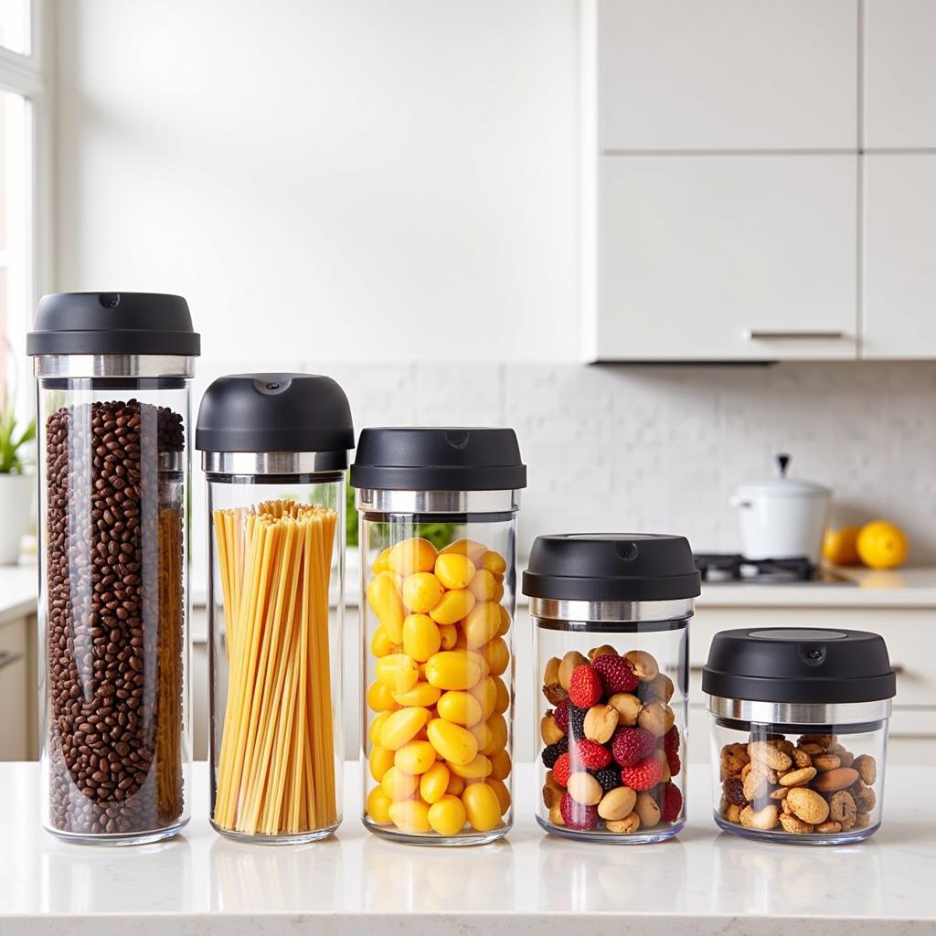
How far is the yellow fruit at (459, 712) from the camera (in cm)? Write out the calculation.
Edges: (436, 709), (481, 709)
Actual size ≈ 3.4 cm
Size in the image = 481 - 436 = 45 px
Focal length ≈ 1200 px
Depth = focal length × actual size / size in the image = 1200 × 3.4 / 45 = 90.7 cm
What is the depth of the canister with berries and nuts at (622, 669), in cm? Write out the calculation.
Edges: (610, 533), (610, 843)
Actual size ≈ 23.9 cm
Size in the image = 843 - 533 = 310 px
Depth = focal length × actual size / size in the image = 1200 × 23.9 / 310 = 92.5 cm
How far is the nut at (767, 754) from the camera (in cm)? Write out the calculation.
Edges: (747, 747), (792, 763)
Actual size ≈ 3.7 cm
Size in the image = √((792 - 747)² + (763 - 747)²) = 48 px
Depth = focal length × actual size / size in the image = 1200 × 3.7 / 48 = 92.5 cm
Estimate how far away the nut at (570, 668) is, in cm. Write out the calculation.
Edges: (582, 654), (560, 685)
Actual size ≈ 2.9 cm
Size in the image = √((582 - 560)² + (685 - 654)²) = 38 px
Depth = focal length × actual size / size in the image = 1200 × 2.9 / 38 = 91.6 cm
